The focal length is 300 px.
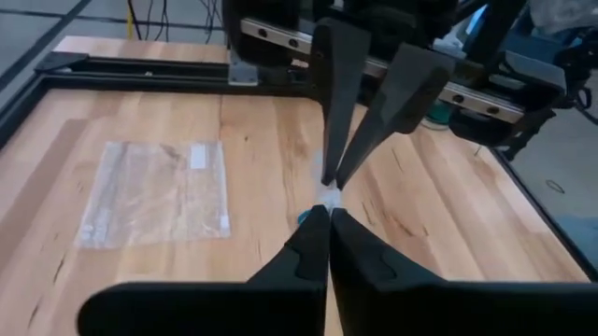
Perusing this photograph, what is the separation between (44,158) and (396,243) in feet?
1.497

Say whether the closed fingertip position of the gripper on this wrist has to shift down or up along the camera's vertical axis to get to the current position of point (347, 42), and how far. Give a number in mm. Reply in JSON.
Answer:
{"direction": "up", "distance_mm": 83}

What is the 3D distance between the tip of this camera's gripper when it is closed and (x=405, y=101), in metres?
0.078

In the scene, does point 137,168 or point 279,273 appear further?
point 137,168

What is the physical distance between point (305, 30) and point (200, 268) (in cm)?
25.2

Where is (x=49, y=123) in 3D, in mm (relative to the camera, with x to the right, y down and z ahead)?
(-359, -67, 426)

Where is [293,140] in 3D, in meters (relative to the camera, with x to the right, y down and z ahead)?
(-0.012, -0.047, 0.467)

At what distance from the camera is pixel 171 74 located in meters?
0.528

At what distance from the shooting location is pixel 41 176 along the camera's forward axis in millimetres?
364

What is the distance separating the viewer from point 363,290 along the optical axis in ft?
0.216

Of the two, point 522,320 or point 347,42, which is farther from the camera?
point 347,42

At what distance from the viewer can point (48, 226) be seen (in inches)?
12.70

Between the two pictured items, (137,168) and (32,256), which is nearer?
(32,256)

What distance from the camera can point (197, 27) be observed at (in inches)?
89.86

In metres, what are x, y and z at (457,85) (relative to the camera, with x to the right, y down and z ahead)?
(0.088, -0.048, 0.170)

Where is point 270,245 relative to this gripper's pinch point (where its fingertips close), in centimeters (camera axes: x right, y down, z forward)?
(-4.5, 6.5, 23.1)

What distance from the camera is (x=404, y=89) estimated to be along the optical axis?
0.150 metres

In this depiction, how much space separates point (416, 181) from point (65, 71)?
57.5cm

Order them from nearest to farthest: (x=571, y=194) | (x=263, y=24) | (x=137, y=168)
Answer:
(x=263, y=24) → (x=137, y=168) → (x=571, y=194)

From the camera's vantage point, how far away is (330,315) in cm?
29.7

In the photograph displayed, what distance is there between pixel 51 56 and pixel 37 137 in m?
0.183

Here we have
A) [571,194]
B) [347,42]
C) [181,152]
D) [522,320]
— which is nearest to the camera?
[522,320]

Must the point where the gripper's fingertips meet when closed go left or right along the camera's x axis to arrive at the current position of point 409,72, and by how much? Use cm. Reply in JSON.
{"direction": "right", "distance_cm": 4.3}

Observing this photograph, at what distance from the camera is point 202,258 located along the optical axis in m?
0.321

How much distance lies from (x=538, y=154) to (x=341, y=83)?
2080 millimetres

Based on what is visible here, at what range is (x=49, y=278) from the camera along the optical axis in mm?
287

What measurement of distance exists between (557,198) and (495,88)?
177.8 centimetres
